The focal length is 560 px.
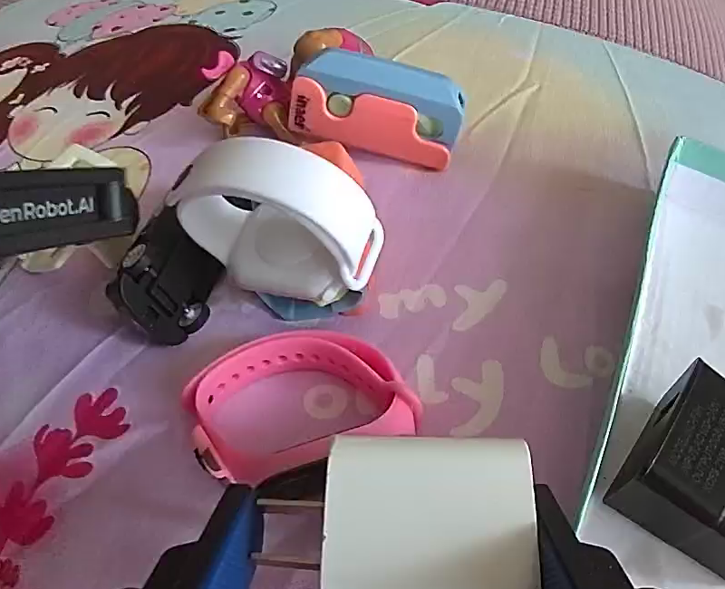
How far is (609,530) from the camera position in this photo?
13.2 centimetres

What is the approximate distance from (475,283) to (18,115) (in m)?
0.290

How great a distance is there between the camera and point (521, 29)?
325 mm

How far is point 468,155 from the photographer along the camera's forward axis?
0.236 metres

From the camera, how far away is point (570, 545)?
8.7 cm

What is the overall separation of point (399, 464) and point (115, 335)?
0.414 ft

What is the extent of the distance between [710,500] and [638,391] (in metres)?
0.053

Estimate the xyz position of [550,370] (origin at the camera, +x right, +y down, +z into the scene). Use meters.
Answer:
(0.060, 0.023, 0.169)

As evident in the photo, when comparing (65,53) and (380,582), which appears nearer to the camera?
(380,582)

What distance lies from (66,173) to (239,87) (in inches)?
4.73

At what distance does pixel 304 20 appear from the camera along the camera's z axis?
329mm

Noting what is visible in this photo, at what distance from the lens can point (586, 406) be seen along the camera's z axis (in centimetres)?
16.0

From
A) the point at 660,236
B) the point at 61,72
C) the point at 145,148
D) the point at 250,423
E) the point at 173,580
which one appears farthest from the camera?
the point at 61,72

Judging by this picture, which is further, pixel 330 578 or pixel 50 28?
pixel 50 28

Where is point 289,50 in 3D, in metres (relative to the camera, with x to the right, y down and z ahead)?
(-0.043, -0.143, 0.302)

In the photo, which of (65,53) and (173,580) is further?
(65,53)

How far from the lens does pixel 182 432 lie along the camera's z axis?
0.161 metres

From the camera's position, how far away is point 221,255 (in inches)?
6.89

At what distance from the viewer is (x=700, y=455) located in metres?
0.116

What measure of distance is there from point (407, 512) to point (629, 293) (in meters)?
0.131

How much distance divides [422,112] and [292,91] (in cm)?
5.3

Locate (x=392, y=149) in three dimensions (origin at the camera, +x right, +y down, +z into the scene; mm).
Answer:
(12, -60, 227)

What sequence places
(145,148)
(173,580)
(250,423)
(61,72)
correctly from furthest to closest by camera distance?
(61,72) → (145,148) → (250,423) → (173,580)
